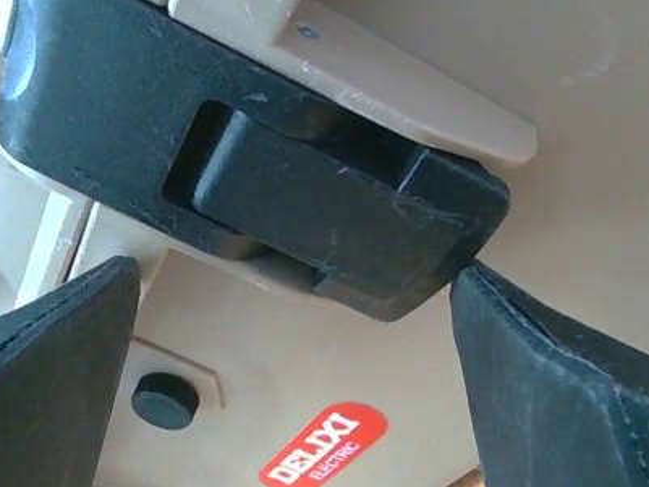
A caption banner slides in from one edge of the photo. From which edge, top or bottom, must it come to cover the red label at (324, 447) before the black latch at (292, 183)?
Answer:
bottom
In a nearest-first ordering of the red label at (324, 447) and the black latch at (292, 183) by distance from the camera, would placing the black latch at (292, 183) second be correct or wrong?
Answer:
wrong
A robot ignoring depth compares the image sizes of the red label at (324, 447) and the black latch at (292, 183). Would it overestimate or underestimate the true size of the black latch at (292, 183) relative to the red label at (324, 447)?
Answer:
overestimate
